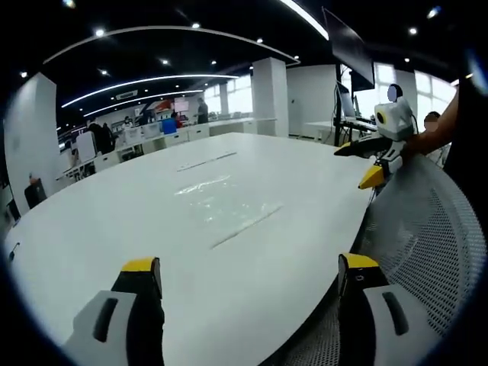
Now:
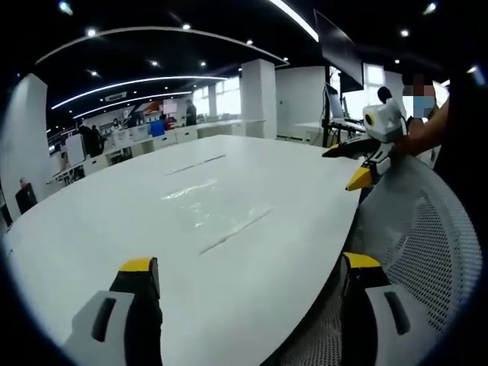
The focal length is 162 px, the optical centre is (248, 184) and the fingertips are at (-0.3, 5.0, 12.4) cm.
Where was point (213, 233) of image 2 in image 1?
[224, 228]
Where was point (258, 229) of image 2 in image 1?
[269, 226]
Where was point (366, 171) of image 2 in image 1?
[378, 170]
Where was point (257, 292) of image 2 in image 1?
[264, 288]
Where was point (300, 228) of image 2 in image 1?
[311, 225]
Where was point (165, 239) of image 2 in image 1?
[175, 234]
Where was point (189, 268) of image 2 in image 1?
[197, 264]
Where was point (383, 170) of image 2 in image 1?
[394, 169]
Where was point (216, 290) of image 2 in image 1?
[224, 285]
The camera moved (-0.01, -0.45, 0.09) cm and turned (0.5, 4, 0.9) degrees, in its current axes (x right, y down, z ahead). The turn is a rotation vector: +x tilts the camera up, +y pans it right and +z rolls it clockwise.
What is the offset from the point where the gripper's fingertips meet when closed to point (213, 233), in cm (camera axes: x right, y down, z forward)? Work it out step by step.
Same point in image 1: (224, 228)
Lens distortion: small
Without the rotation = (224, 228) rotated by (-0.5, -4, -0.9) degrees = (213, 231)
Shift in y = 231 - 233 = -2 px, too small to triangulate
Estimated depth ~ 27.6 cm
Right of the camera ~ -6.3 cm
Down from the camera ~ 8.8 cm
From the fingertips = (right, down, depth) - fingertips = (-6.3, 8.8, 27.6) - (-0.3, 5.0, 12.4) = (-6.0, 3.8, 15.2) cm
Between the fingers? no
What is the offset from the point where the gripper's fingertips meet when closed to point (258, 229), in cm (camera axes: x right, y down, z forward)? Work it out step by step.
Same point in image 1: (269, 226)
Lens distortion: small
Without the rotation = (269, 226) rotated by (-0.5, -4, -0.9) degrees = (258, 227)
Shift in y = 227 - 229 = -2 px, too small to triangulate
Estimated depth ~ 28.1 cm
Right of the camera ~ 1.8 cm
Down from the camera ~ 8.2 cm
From the fingertips = (right, down, depth) - fingertips = (1.8, 8.2, 28.1) - (-0.3, 5.0, 12.4) = (2.1, 3.2, 15.7) cm
Between the fingers? no
